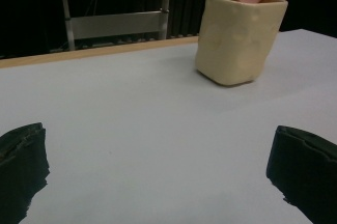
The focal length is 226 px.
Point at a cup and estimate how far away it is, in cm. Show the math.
Pixel: (239, 42)
Edges: (199, 33), (271, 46)
Size in the image = sqrt((271 - 199)^2 + (46 - 33)^2) = 73 px
True size ≈ 10.0 cm
Distance from the camera = focal length * true size / size in the image = 226 * 10.0 / 73 = 31.0 cm
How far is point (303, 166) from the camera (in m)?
0.075
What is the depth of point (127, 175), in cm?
19.9
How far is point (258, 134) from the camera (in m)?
0.248
